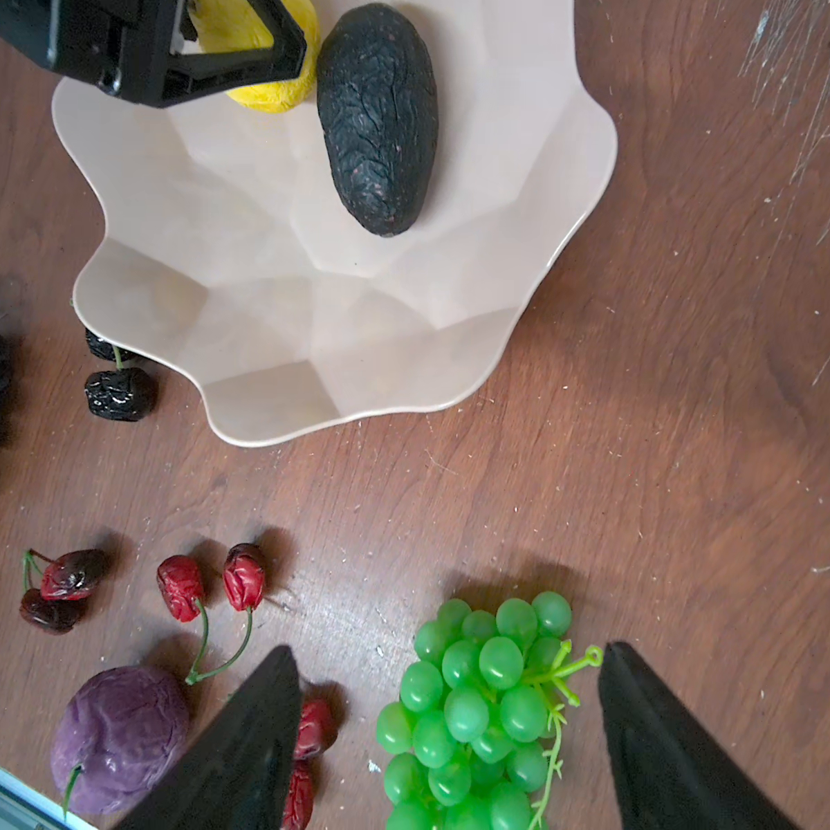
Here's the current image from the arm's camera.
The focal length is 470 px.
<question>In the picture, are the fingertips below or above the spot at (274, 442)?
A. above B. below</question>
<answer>B</answer>
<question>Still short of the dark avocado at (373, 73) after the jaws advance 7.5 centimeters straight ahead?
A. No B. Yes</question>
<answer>B</answer>
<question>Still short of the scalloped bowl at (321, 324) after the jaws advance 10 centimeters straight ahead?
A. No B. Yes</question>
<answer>B</answer>
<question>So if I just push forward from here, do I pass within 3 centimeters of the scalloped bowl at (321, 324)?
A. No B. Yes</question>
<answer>A</answer>
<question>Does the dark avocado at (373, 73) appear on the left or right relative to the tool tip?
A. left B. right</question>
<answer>A</answer>
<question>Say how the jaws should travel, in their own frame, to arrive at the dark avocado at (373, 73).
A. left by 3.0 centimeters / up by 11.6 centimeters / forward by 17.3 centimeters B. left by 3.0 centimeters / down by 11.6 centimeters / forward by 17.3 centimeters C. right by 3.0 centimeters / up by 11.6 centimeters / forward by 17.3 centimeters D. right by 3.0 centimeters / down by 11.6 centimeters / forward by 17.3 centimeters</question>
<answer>A</answer>
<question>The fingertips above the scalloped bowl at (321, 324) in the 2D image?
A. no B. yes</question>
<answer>A</answer>
